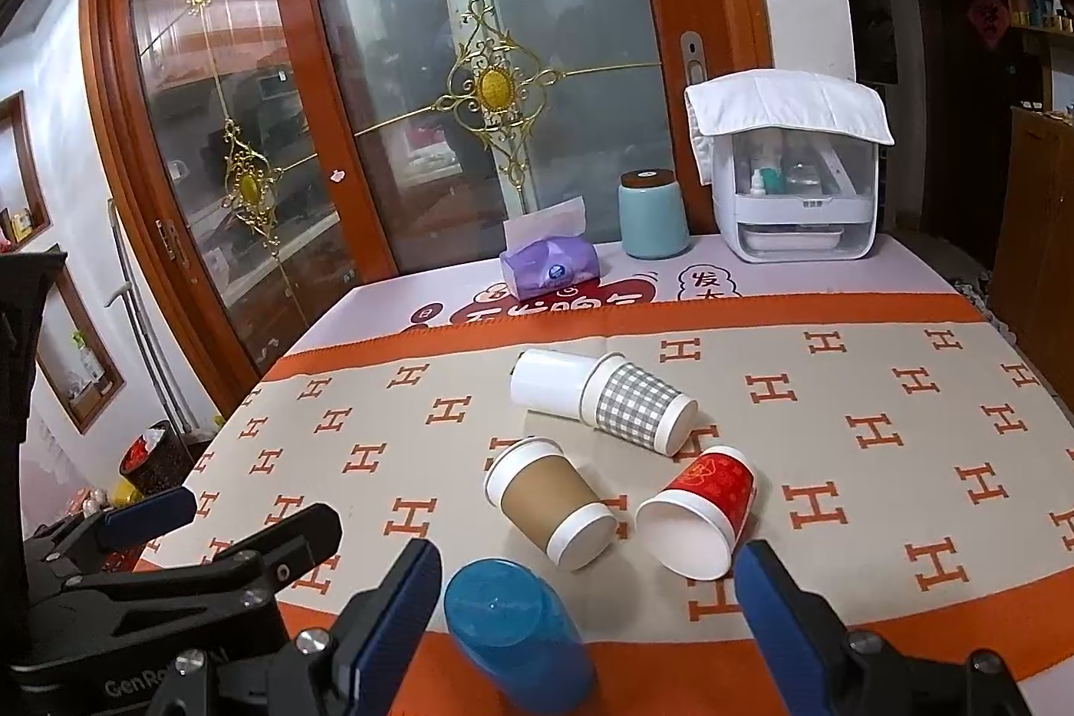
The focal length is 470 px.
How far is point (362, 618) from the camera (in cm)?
8.5
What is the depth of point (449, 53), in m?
0.625
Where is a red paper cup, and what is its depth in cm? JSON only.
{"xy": [720, 481], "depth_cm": 29.9}
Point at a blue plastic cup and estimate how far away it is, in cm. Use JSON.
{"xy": [507, 620], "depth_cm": 20.6}
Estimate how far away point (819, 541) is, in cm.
31.0
